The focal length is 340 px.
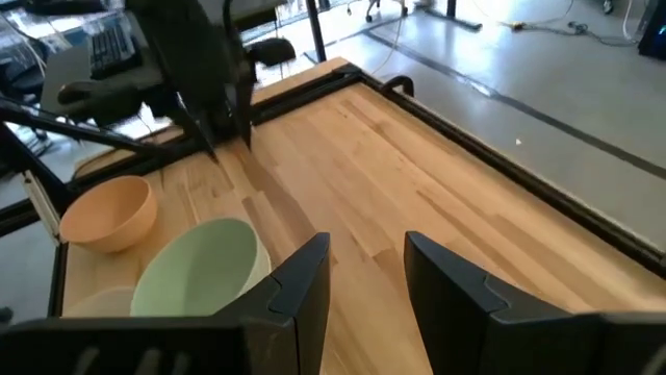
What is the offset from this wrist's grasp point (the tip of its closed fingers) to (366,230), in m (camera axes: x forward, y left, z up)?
(0.435, -0.033, -0.050)

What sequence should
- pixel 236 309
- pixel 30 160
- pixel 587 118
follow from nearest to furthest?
pixel 236 309 < pixel 30 160 < pixel 587 118

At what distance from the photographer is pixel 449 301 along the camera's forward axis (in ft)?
0.239

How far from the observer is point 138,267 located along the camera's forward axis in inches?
22.11

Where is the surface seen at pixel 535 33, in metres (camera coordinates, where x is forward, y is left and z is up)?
(2.853, -1.667, 1.311)

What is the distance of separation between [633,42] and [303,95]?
9.736 ft

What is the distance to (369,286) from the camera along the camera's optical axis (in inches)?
18.59

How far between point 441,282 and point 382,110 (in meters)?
0.739

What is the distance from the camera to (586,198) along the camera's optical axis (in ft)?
5.204

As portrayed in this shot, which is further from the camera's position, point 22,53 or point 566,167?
point 22,53

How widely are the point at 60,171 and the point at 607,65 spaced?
3101 millimetres

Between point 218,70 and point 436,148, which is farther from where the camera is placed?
point 436,148

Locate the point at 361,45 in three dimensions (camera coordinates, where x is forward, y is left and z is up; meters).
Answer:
(3.224, -0.211, 1.362)

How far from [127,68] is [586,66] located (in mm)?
2825

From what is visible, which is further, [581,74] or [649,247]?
[581,74]

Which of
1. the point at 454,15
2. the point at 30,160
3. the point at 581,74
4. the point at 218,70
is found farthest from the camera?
the point at 454,15

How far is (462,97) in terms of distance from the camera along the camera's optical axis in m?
2.359

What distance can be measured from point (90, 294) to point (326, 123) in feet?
1.797

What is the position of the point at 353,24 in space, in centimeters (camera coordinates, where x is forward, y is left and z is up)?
(359.6, -14.6, 174.4)

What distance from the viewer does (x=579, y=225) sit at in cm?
49.2

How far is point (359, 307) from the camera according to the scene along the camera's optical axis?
0.453m

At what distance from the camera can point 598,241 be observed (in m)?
0.470

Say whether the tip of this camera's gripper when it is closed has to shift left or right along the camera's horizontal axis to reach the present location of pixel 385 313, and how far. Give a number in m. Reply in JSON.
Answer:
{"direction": "right", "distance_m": 0.050}

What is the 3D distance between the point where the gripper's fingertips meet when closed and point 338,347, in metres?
0.359

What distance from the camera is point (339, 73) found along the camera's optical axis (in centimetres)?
92.1

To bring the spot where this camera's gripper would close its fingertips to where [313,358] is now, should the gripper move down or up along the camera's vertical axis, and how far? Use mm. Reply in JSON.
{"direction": "down", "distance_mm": 20}

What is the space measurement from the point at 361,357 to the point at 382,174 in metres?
0.327
